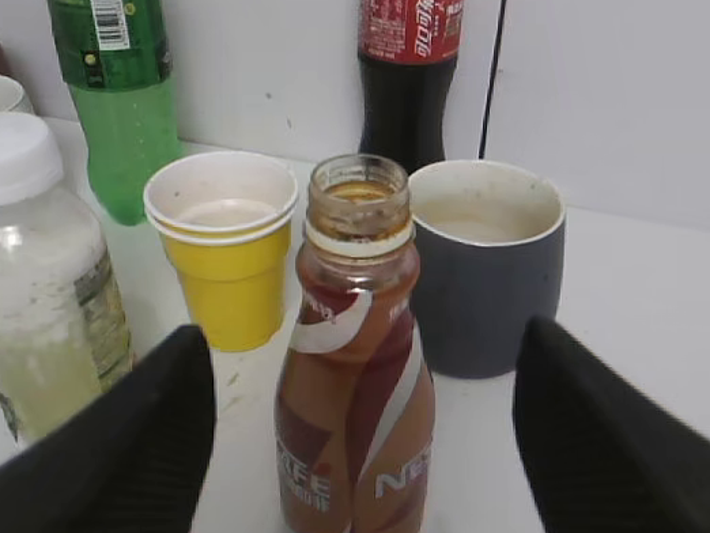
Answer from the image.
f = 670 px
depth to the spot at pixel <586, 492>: 9.1 centimeters.
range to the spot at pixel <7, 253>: 23.1 centimeters.
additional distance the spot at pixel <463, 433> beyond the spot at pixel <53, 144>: 7.2 centimeters.
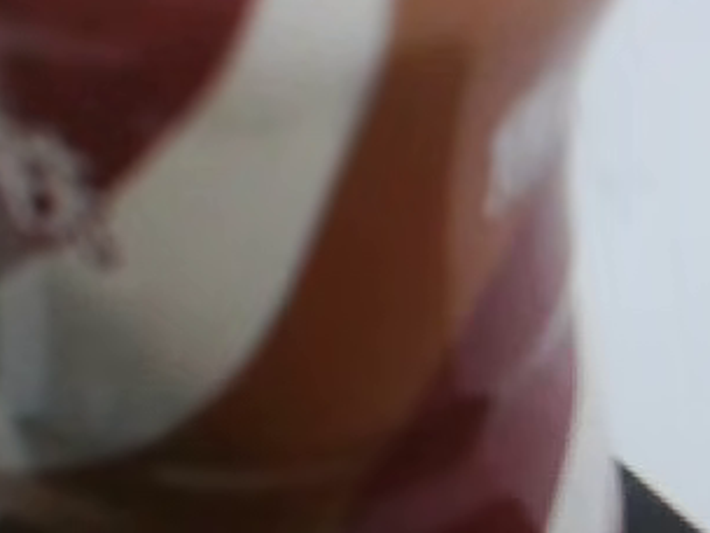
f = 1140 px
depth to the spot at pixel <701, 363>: 33.8 centimeters.
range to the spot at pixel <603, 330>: 35.5 centimeters.
